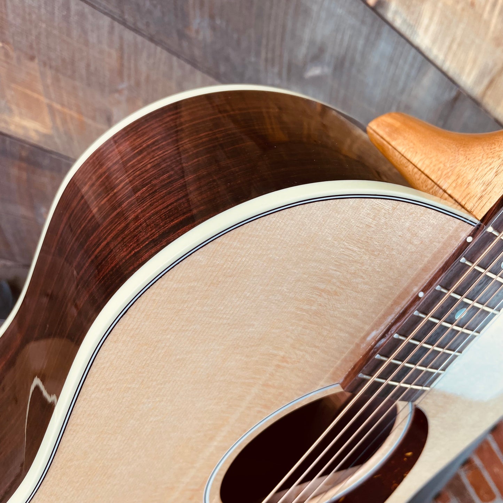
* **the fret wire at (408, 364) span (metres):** 0.05
